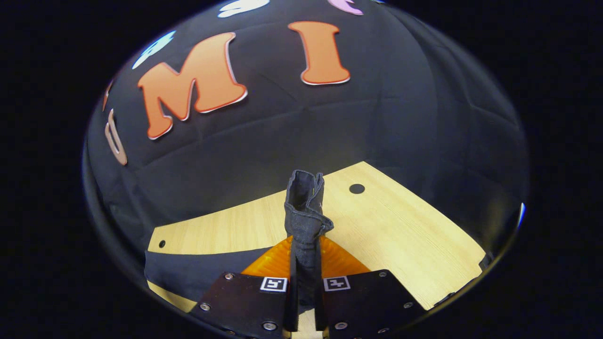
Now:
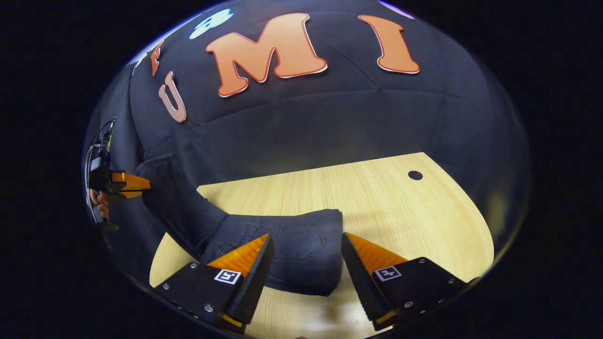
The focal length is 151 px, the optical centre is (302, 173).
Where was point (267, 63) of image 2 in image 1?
[188, 97]
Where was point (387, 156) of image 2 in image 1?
[325, 173]
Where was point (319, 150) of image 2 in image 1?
[253, 181]
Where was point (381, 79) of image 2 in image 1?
[307, 96]
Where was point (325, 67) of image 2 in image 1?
[244, 94]
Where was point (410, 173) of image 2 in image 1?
[351, 188]
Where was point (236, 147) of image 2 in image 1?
[176, 188]
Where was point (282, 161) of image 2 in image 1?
[221, 196]
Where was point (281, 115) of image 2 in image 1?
[208, 152]
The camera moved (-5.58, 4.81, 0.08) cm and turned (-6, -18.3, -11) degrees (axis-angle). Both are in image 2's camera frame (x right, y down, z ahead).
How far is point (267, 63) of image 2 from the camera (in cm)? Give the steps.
In image 1: (188, 97)
Lens distortion: too large to triangulate
Estimated depth: about 30.0 cm
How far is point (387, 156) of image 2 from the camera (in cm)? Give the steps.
In image 1: (325, 173)
Lens distortion: too large to triangulate
Estimated depth: about 47.8 cm
